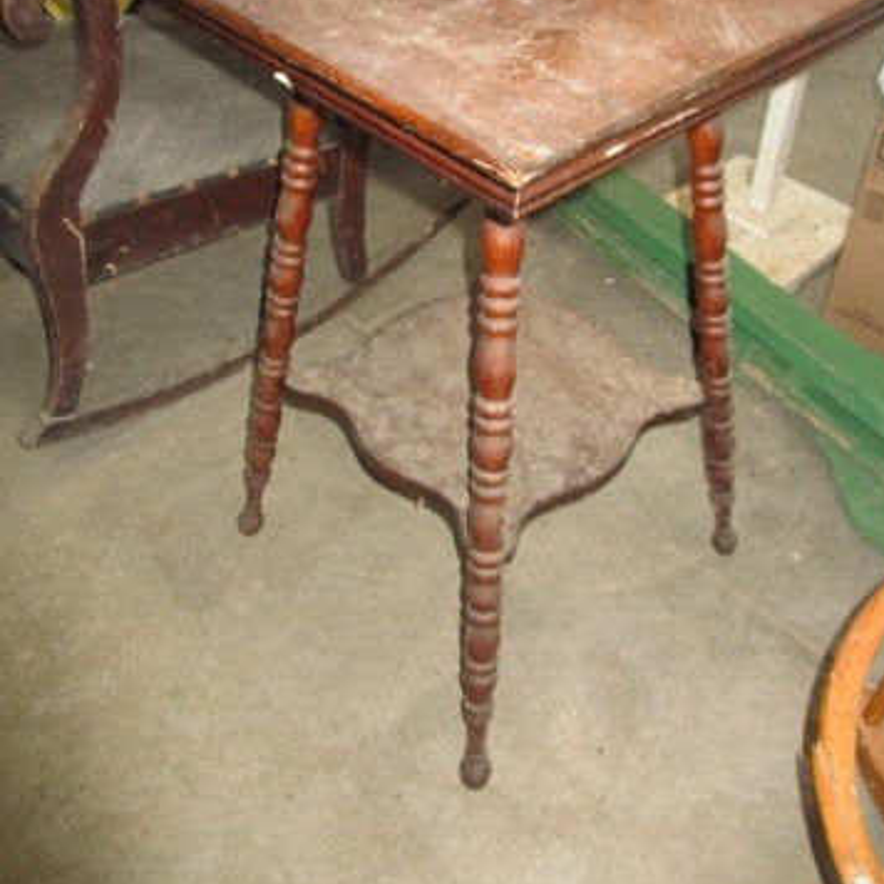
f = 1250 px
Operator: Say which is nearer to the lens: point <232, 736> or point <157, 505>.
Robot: point <232, 736>
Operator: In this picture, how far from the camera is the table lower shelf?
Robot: 1.64 m
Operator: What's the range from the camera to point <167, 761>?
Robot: 1.50 m
